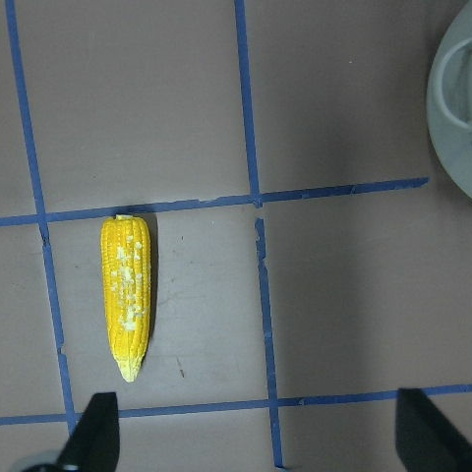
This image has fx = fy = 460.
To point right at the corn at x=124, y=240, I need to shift 109 mm left and 21 mm up.
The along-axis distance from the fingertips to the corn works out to 302 mm.
